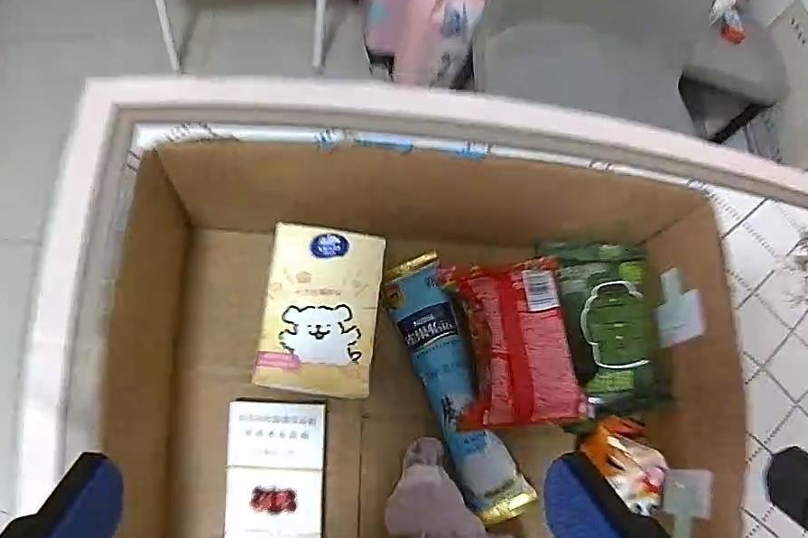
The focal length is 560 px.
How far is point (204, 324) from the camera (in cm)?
35.1
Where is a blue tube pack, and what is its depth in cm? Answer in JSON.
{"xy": [453, 381], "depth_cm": 33.0}
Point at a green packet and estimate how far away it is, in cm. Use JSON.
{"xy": [616, 327], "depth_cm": 31.3}
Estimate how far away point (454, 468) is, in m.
0.336
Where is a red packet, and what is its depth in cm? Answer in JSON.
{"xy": [516, 345], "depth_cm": 31.1}
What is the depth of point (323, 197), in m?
0.320
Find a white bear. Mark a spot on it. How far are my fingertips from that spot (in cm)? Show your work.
Where the fingertips would meet: pixel (327, 443), depth: about 13.1 cm
White bear: pixel (320, 317), depth: about 30.7 cm
Forward = object depth - fingertip depth = 30.7 - 13.1 = 17.6 cm
Right of the fingertips: about -0.4 cm
Down from the fingertips: about -2.4 cm
Total distance = sqrt(forward^2 + right^2 + down^2) = sqrt(17.6^2 + (-0.4)^2 + (-2.4)^2) = 17.8 cm
